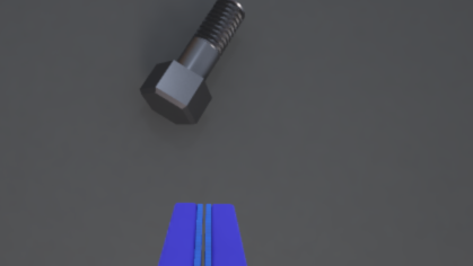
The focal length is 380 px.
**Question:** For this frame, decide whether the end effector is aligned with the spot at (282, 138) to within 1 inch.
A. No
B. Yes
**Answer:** A.

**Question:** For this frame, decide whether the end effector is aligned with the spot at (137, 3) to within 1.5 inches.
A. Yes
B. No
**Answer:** B.

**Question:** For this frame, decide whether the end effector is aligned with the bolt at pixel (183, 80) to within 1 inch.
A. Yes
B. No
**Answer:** A.

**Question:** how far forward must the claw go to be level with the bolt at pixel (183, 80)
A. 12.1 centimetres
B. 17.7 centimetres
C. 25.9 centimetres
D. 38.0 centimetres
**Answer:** A.

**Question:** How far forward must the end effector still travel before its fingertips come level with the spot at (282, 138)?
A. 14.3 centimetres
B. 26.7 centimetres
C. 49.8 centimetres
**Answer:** A.

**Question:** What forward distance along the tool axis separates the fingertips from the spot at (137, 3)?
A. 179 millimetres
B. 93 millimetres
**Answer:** A.

